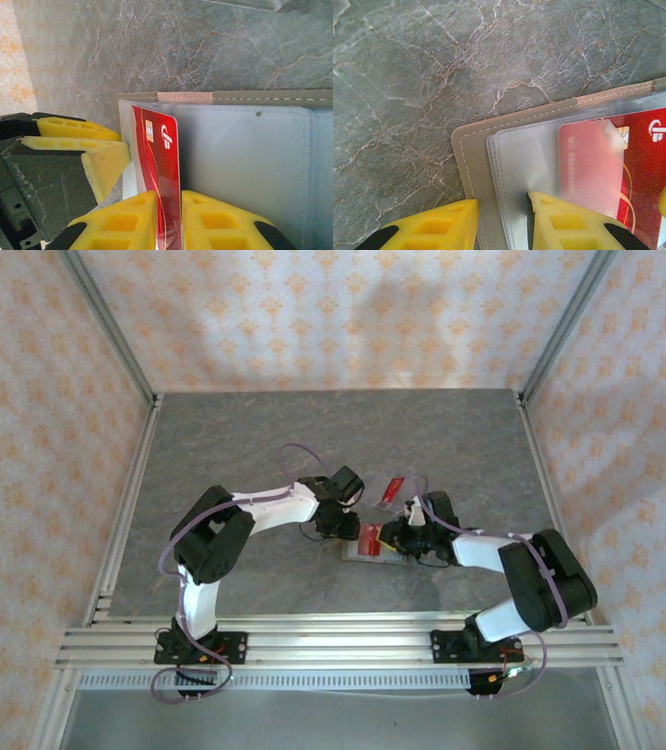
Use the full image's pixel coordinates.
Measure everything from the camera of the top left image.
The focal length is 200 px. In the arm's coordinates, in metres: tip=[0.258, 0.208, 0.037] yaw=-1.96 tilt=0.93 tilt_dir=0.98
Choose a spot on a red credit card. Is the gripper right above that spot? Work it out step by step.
Red credit card: pixel (162, 156)
Spot straight below the gripper: (173, 198)
Error right in the picture ≈ -0.009 m
Error up in the picture ≈ 0.017 m
Picture right, in the arm's axes = (cos(yaw), sin(yaw)) = (cos(-1.96), sin(-1.96)) = (-0.379, -0.925)
Picture up, in the arm's axes = (-sin(yaw), cos(yaw)) = (0.925, -0.379)
Move = error right × picture right + error up × picture up = -0.009 × (-0.379, -0.925) + 0.017 × (0.925, -0.379) = (0.019, 0.002) m
New position = tip + move = (0.258, 0.208) + (0.019, 0.002) = (0.277, 0.210) m
Distance to move = √(0.019² + 0.002²) = 0.019 m
Lined up (within 0.02 m)? 0.019 < 0.02, so yes
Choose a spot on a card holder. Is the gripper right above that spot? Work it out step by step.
Card holder: pixel (260, 96)
Spot straight below the gripper: (173, 198)
Error right in the picture ≈ 0.026 m
Error up in the picture ≈ 0.048 m
Picture right, in the arm's axes = (cos(yaw), sin(yaw)) = (cos(-1.96), sin(-1.96)) = (-0.379, -0.925)
Picture up, in the arm's axes = (-sin(yaw), cos(yaw)) = (0.925, -0.379)
Move = error right × picture right + error up × picture up = 0.026 × (-0.379, -0.925) + 0.048 × (0.925, -0.379) = (0.035, -0.042) m
New position = tip + move = (0.258, 0.208) + (0.035, -0.042) = (0.293, 0.166) m
Distance to move = √(0.035² + (-0.042)²) = 0.055 m
Lined up (within 0.02 m)? 0.055 ≥ 0.02, so no
